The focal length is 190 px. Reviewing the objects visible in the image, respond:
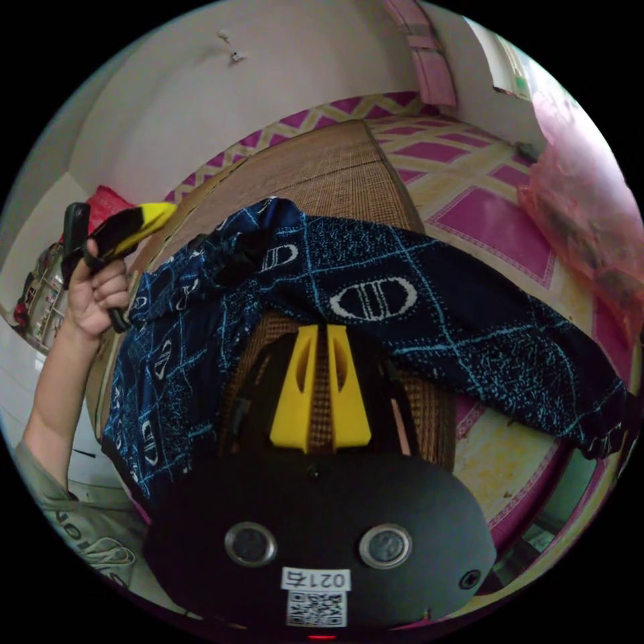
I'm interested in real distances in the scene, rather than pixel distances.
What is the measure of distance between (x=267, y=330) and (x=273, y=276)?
0.244ft

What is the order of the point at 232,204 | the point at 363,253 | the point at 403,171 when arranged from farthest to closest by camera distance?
the point at 232,204 > the point at 403,171 > the point at 363,253

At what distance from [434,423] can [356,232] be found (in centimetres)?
23.8

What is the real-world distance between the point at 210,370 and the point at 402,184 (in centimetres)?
41.3

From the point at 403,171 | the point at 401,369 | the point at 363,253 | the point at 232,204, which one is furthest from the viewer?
the point at 232,204

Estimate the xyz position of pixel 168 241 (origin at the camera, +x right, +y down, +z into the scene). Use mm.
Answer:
(-771, -419, 692)

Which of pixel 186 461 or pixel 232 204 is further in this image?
pixel 232 204

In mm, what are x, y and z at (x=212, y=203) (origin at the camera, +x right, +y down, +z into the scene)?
(-514, -563, 673)

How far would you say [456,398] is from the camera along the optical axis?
134 millimetres

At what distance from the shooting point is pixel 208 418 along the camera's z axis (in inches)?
7.13

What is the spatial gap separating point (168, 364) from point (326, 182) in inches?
19.11

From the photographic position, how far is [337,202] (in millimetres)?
300

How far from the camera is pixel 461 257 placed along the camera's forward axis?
0.172m

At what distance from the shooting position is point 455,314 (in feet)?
0.496

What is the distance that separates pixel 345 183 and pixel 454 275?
30.7 cm

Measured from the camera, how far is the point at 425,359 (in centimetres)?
13.9

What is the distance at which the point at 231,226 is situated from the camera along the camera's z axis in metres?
0.334

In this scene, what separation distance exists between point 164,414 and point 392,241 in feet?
1.363

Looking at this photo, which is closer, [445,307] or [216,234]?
[445,307]

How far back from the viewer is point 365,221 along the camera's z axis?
23.7 cm

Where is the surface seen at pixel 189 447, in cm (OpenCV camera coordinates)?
(-16.7, 14.8, 17.1)

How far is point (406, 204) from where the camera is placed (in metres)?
0.239
